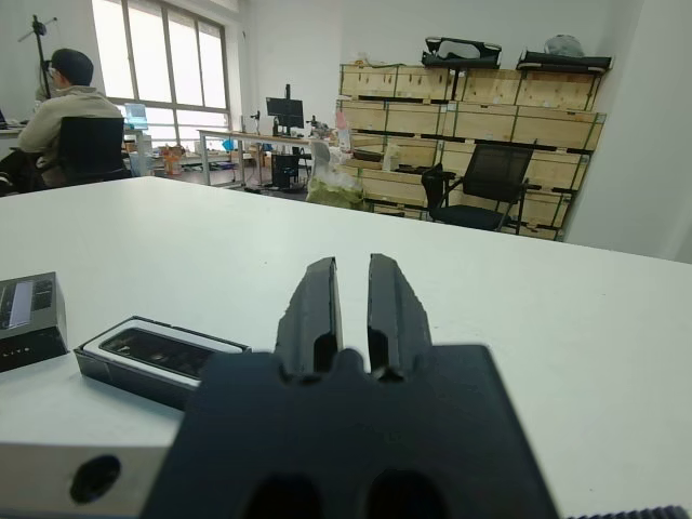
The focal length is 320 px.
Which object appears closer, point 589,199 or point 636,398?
point 636,398

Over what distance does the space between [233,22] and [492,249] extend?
203.25 inches

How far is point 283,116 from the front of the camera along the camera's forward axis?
3627 millimetres

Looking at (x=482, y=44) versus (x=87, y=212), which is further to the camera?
(x=482, y=44)

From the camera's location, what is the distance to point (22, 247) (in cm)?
40.4

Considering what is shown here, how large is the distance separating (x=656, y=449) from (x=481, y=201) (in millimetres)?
2482

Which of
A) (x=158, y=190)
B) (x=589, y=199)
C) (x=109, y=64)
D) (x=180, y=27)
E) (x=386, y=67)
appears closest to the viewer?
(x=158, y=190)

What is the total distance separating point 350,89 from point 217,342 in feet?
9.920

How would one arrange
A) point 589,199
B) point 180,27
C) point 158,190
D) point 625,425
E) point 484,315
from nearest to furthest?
point 625,425 < point 484,315 < point 158,190 < point 589,199 < point 180,27

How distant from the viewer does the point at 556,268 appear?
1.627ft

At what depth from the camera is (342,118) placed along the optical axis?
2.782 meters

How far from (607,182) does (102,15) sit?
4.721 metres

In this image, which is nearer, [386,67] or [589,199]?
[589,199]

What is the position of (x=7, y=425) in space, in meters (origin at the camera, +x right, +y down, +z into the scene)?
(-0.203, 0.086, 0.176)

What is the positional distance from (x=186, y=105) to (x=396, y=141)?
3153mm

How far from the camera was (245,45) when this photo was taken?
411.0 centimetres

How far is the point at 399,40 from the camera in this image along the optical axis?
276.6 centimetres

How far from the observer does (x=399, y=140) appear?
8.821 feet

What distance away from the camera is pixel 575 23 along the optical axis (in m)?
2.290

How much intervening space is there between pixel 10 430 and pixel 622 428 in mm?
379

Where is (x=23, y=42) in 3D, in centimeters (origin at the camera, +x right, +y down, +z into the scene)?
(-274.2, -192.7, 243.2)

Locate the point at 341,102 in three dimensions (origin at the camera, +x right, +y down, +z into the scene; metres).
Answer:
(-0.143, -1.539, 2.814)

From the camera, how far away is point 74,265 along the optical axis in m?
0.372
